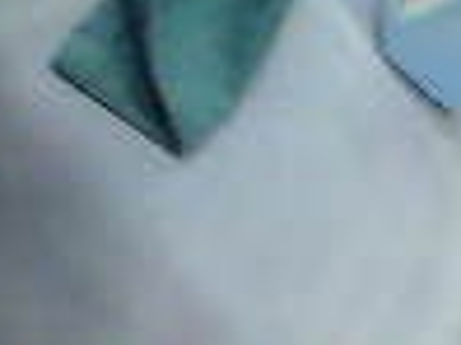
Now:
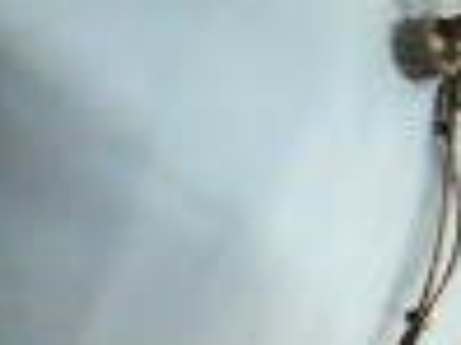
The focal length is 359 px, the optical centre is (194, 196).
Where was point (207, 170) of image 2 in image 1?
out of view
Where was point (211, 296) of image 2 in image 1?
out of view
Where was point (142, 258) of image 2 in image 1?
out of view
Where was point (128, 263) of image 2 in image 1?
out of view
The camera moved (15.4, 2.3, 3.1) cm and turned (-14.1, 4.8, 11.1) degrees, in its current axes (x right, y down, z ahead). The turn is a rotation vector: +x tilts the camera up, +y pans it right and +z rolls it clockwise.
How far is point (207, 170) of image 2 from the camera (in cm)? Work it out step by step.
Same point in image 1: out of view, so can't triangulate
Depth by eye ≈ 14.1 cm
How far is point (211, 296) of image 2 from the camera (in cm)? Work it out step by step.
Same point in image 1: out of view, so can't triangulate
Depth by eye ≈ 15.2 cm
